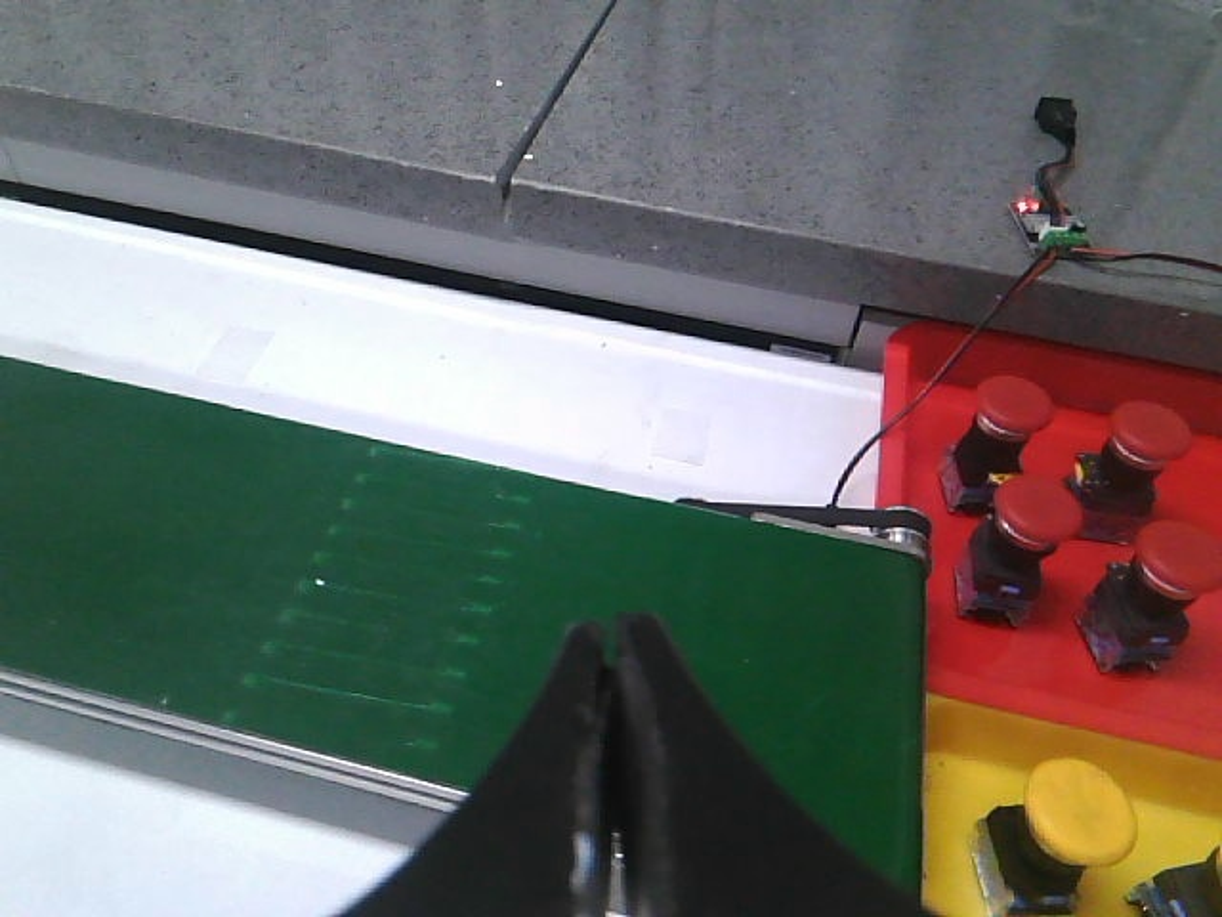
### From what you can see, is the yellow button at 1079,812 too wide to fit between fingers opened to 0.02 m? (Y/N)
Y

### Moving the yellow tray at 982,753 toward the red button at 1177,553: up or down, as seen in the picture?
Up

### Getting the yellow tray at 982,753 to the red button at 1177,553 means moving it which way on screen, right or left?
Right

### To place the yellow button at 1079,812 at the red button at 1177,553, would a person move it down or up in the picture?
Up

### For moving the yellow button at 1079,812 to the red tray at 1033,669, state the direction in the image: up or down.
Up

